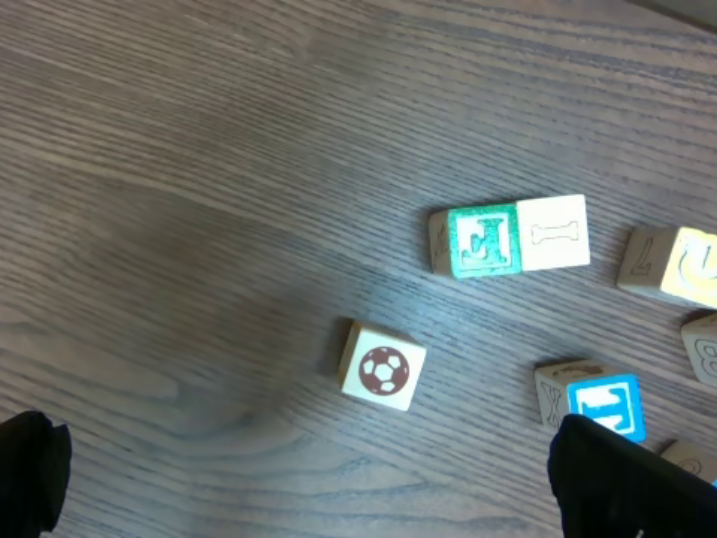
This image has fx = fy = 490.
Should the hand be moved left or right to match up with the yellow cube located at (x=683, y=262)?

Right

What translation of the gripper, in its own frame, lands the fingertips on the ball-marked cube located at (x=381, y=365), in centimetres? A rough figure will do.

Right by 4cm; down by 6cm; forward by 10cm

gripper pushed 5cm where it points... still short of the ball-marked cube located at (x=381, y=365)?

Yes

